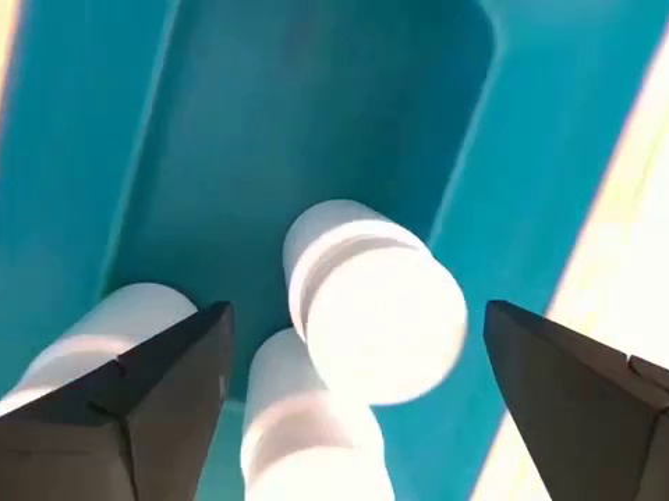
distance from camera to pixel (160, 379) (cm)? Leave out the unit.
6.6

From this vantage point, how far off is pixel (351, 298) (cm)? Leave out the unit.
9.5

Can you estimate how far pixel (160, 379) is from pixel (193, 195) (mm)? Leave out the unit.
101

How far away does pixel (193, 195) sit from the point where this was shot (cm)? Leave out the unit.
15.6

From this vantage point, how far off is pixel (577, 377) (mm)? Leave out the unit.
75

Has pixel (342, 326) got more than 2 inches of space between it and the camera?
Yes.

